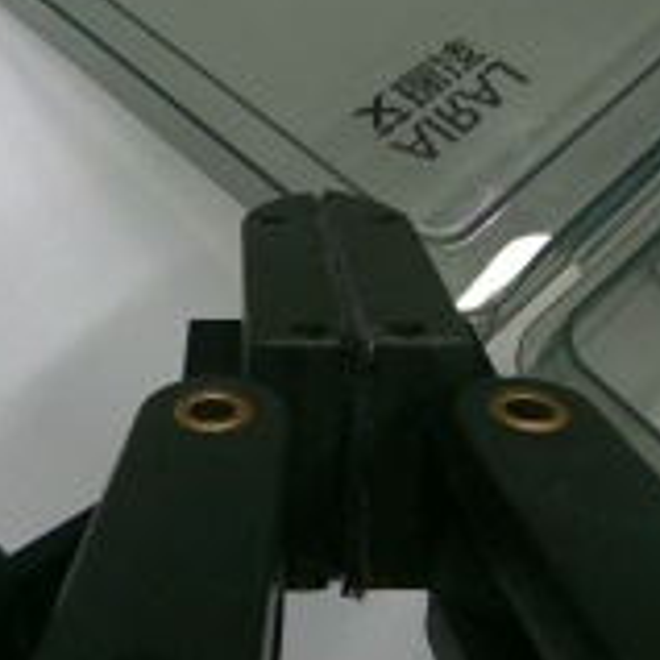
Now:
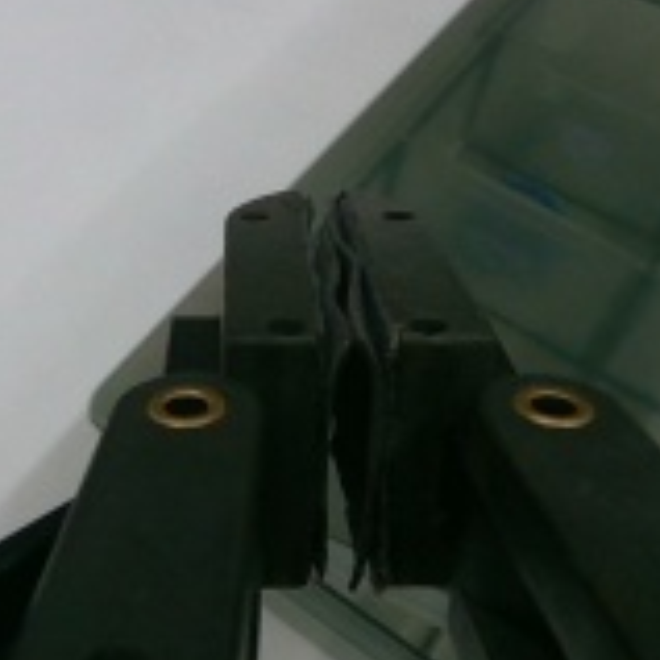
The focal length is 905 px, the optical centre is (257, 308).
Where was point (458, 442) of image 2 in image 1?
on the gripper
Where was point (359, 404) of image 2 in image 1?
on the gripper
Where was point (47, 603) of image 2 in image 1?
on the gripper
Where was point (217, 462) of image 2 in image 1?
on the gripper
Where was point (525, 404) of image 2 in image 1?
on the gripper
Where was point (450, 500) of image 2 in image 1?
on the gripper
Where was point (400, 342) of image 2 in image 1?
on the gripper
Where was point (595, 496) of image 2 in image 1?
on the gripper
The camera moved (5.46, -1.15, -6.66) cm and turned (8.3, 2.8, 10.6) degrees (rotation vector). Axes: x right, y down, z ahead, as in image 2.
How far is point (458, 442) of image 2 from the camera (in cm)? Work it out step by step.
Match in image 1: it moves with the camera, so can't triangulate
Depth ≈ 8.4 cm
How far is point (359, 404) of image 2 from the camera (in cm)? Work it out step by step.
Match in image 1: it moves with the camera, so can't triangulate
Depth ≈ 9.3 cm
